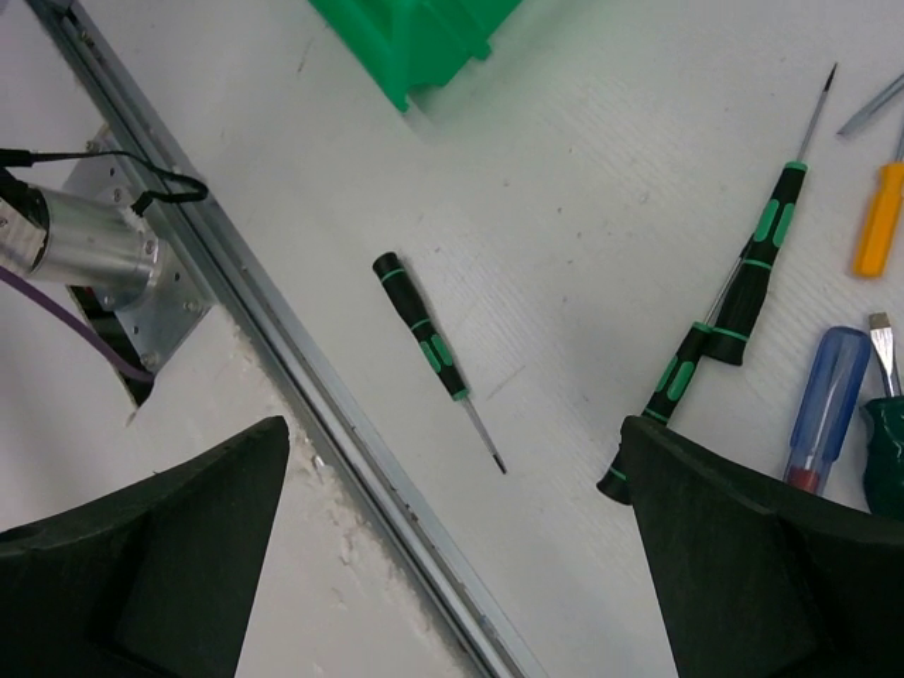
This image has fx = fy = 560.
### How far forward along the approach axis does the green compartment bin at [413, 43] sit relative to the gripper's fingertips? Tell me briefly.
About 22.1 cm, forward only.

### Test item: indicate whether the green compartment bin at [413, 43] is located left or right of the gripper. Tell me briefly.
My answer: left.

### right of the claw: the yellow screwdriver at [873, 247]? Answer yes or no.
yes

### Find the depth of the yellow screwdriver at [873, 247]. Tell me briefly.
23.8 cm or so.

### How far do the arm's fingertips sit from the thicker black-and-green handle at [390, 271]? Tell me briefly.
approx 20.4 cm

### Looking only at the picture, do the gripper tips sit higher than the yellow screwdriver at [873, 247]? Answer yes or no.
No.

